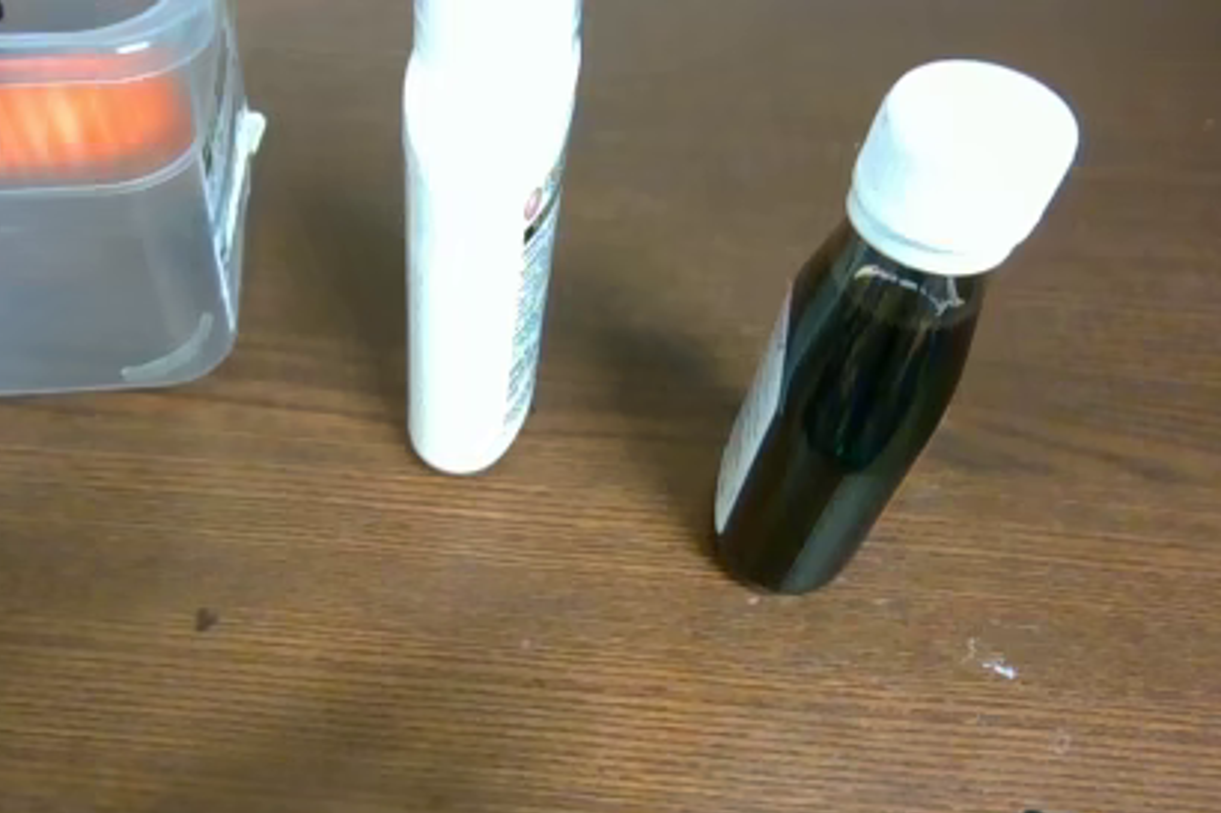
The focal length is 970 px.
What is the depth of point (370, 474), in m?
0.249
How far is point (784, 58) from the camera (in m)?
0.368
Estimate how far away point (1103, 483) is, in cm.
25.5
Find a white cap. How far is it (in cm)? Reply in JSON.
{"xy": [969, 147], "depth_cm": 14.9}
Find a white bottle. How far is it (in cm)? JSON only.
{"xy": [507, 195], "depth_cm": 17.9}
